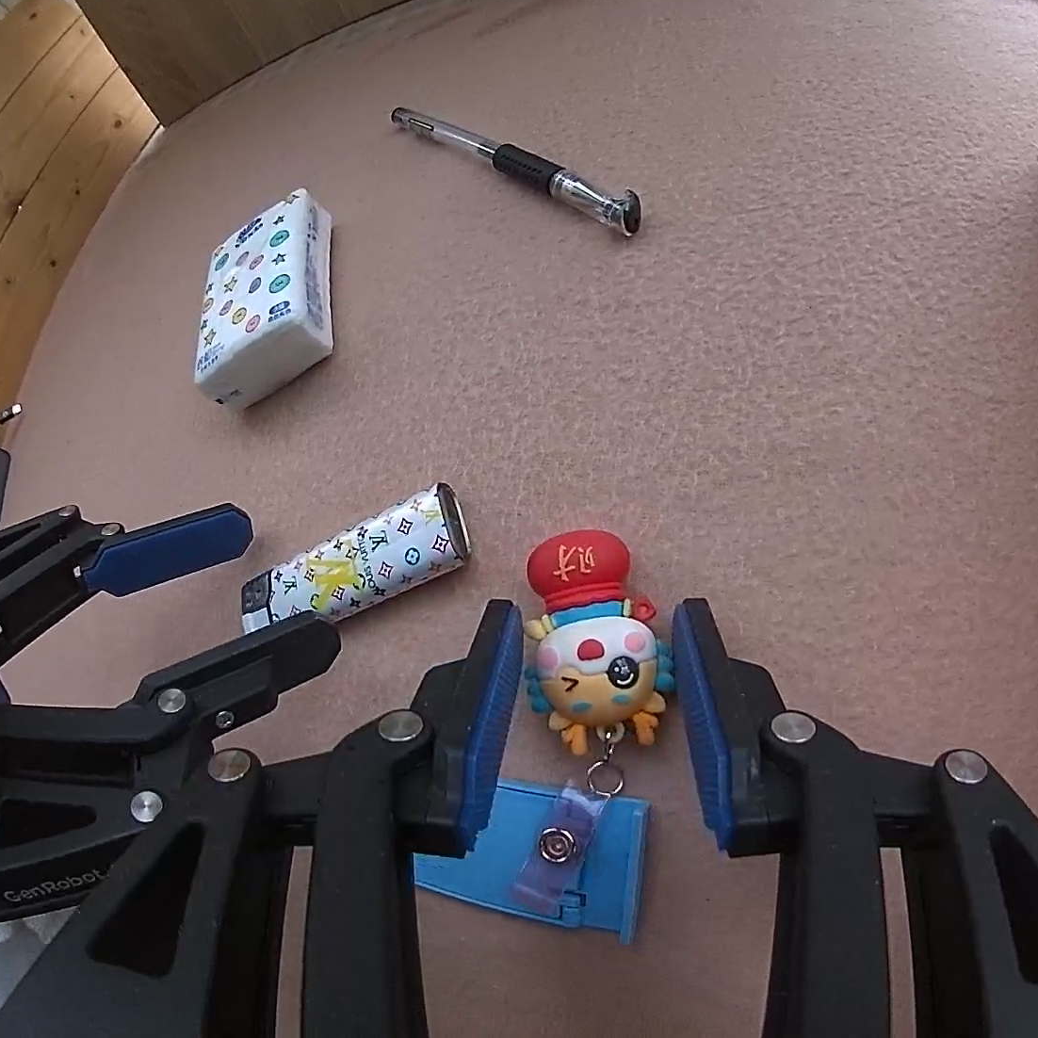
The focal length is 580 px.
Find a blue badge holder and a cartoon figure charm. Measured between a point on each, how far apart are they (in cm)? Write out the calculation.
Blue badge holder: at (605, 900), depth: about 10.7 cm
Cartoon figure charm: at (600, 674), depth: about 10.5 cm
Offset in the image plane: about 6.1 cm
Depth offset = 10.7 - 10.5 = 0.2 cm
Distance = sqrt(offset in the image plane^2 + depth offset^2) = sqrt(6.1^2 + 0.2^2) = 6.1 cm
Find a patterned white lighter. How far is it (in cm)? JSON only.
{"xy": [416, 538], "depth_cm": 13.9}
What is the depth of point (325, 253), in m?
0.193
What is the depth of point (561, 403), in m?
0.151
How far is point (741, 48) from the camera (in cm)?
17.7
